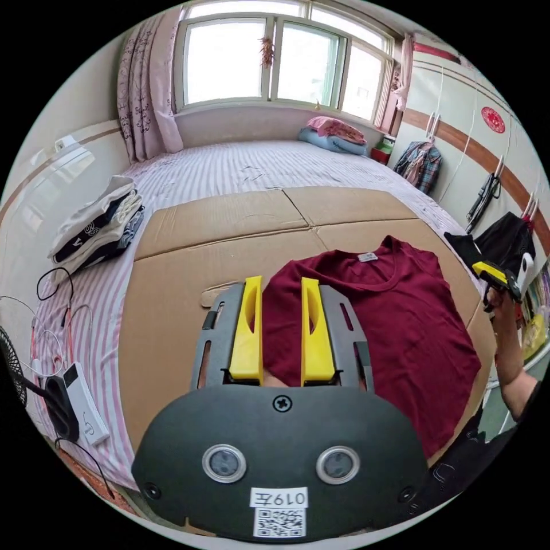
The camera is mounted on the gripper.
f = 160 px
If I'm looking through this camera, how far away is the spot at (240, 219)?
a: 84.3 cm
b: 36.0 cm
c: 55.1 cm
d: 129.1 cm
c: 55.1 cm
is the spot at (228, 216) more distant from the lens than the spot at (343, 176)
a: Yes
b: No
b: No
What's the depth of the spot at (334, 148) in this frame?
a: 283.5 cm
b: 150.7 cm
b: 150.7 cm
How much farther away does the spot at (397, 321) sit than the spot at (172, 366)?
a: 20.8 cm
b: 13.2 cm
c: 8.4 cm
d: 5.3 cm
c: 8.4 cm
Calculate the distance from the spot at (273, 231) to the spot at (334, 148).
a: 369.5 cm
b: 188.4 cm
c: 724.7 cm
b: 188.4 cm
